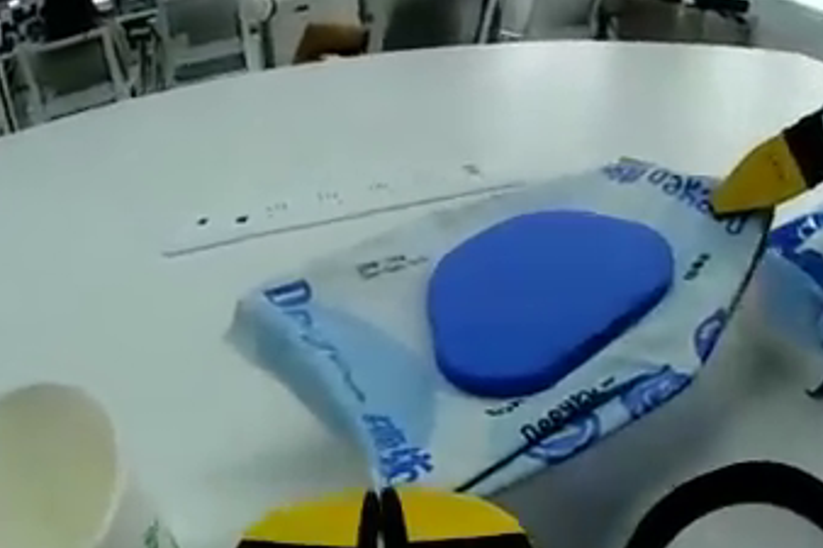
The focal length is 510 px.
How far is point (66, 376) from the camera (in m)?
0.244
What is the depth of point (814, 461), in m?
0.169
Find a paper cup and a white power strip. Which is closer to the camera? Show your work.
Paper cup: pixel (96, 532), depth ≈ 9.6 cm
White power strip: pixel (329, 203), depth ≈ 40.9 cm
Compare the depths: 9.6 < 40.9
Closer to the camera: paper cup
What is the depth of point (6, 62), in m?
2.229
